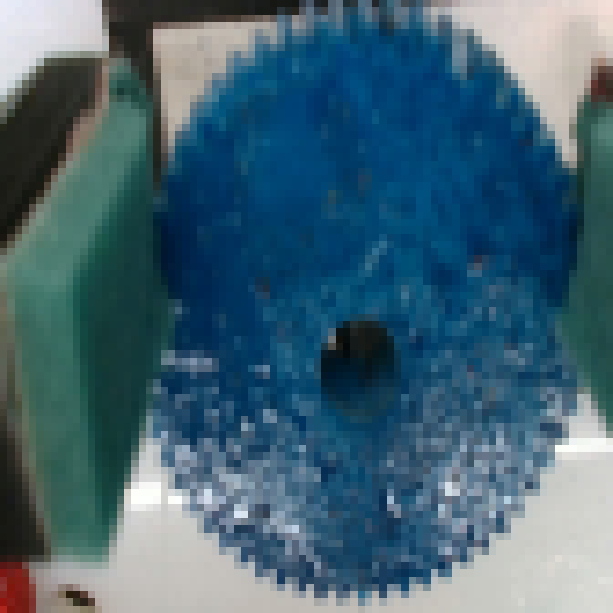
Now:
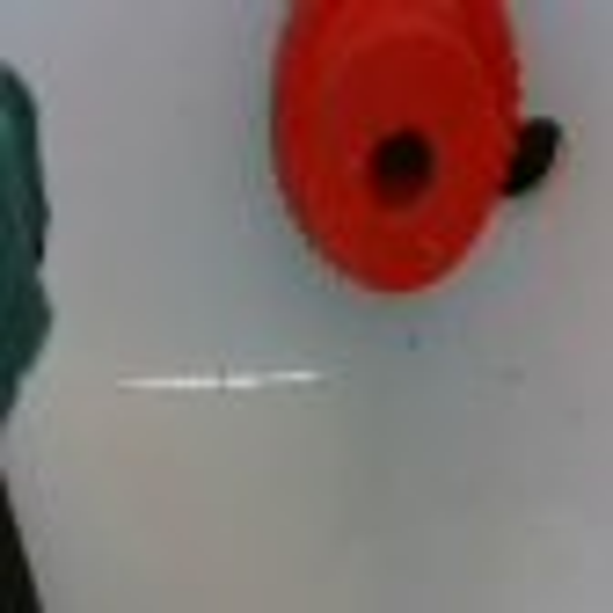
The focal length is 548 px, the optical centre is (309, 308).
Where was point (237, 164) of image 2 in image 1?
out of view
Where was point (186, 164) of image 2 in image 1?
out of view
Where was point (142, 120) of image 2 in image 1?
out of view
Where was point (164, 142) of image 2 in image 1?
out of view
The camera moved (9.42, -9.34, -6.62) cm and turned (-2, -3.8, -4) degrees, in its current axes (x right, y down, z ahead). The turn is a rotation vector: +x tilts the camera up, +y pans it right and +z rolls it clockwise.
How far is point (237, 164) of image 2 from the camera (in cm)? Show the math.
Match in image 1: out of view, so can't triangulate
Depth ≈ 31.9 cm
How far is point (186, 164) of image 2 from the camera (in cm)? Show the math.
Match in image 1: out of view, so can't triangulate
Depth ≈ 32.2 cm
